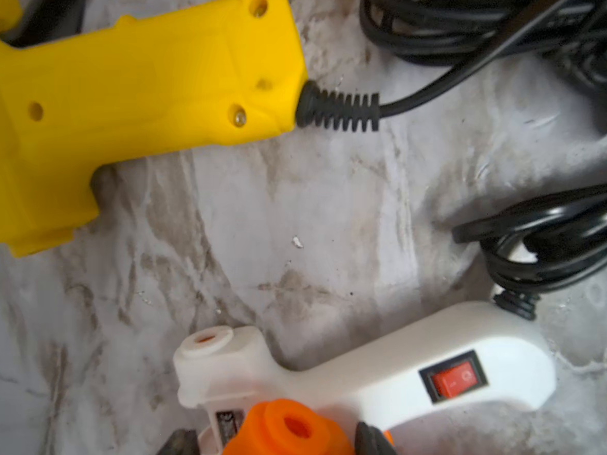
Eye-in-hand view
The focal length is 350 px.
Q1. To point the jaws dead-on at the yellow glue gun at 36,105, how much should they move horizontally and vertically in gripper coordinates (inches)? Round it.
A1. Move the gripper 3 in left and 3 in up.

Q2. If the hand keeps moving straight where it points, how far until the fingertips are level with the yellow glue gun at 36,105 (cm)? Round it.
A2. Around 4 cm to go.

